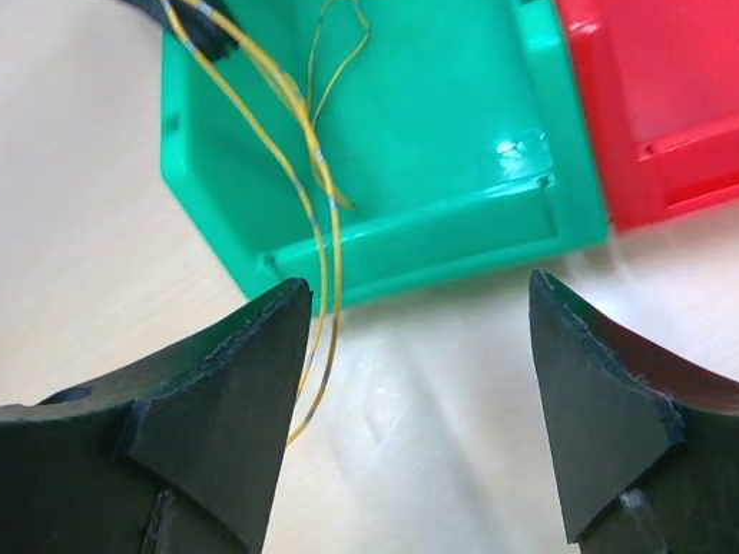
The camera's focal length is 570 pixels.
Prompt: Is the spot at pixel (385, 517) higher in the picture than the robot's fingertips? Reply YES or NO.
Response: NO.

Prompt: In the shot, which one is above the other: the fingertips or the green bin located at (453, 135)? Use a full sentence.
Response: The green bin located at (453, 135) appears above the fingertips in the shot.

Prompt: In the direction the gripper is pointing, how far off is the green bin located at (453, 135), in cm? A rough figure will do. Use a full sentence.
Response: Projected onto the approach axis, the distance from the fingertips to the green bin located at (453, 135) comes to 9 cm.

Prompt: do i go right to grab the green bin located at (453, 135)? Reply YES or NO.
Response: YES

